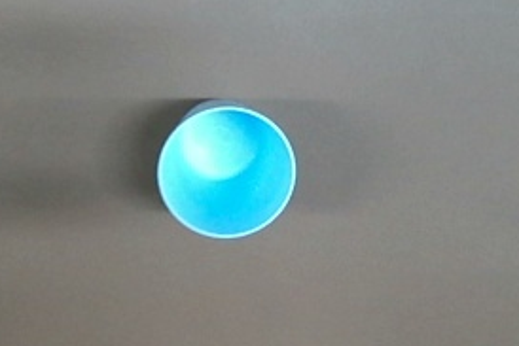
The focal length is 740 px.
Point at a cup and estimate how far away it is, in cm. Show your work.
Position in the image: (226, 173)
Endpoints: (196, 231), (256, 111)
Size in pixels = sqrt((256 - 196)^2 + (231 - 111)^2) = 134 px
Real size: about 8.4 cm
Distance from the camera = focal length * real size / size in pixels = 740 * 8.4 / 134 = 46.4 cm
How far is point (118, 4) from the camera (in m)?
0.46
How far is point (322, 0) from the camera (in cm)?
45.7
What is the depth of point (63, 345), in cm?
53.1
